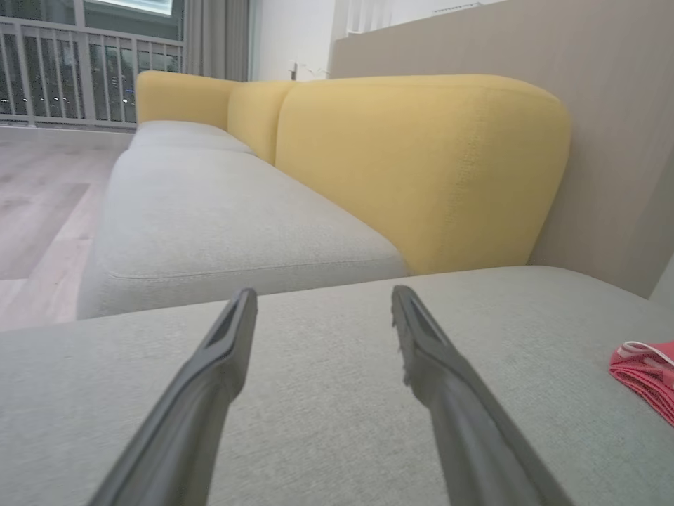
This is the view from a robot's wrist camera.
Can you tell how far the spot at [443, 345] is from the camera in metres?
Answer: 0.079 m
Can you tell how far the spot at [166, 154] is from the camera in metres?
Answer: 1.120 m
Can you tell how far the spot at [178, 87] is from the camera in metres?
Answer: 2.408 m
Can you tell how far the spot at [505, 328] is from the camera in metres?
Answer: 0.368 m
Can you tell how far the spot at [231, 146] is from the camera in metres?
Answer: 1.646 m
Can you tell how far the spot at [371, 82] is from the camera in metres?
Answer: 0.949 m
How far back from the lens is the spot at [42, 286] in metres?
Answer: 0.957 m
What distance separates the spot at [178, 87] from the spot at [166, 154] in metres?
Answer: 1.641 m
